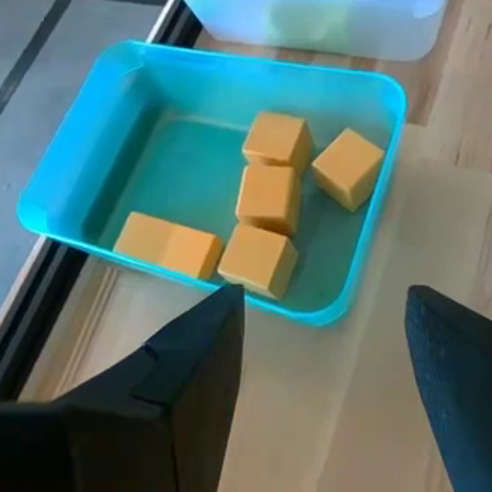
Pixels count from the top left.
- From the fingertips, how far forward (along the gripper axis) is the teal bin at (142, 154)?
- Approximately 23.8 cm.
- Which way is the teal bin from the fingertips, left or right, and how far?
- 11.2 cm to the left.
